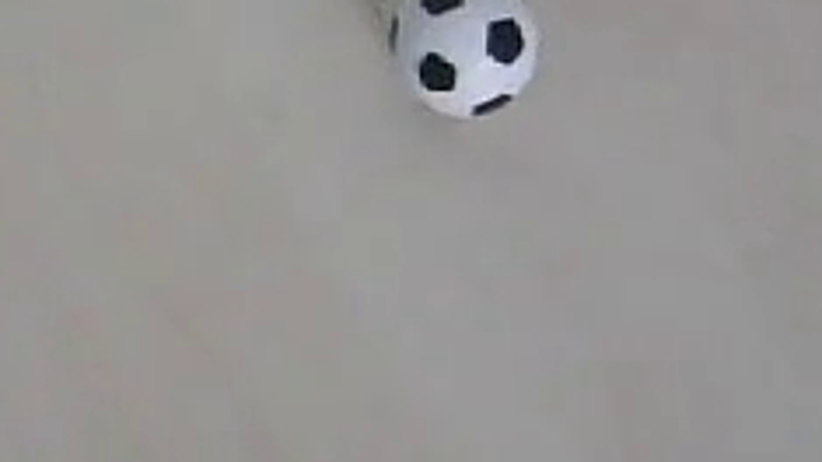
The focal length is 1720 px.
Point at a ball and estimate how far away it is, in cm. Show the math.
Position in the image: (463, 29)
Edge pixels: (401, 66), (533, 21)
Size in the image = √((533 − 401)² + (66 − 21)²) = 139 px
Real size ≈ 3.3 cm
Distance from the camera = focal length × real size / size in the image = 1720 × 3.3 / 139 = 40.8 cm
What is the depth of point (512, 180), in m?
0.41
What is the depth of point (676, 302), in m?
0.40
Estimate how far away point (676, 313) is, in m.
0.39
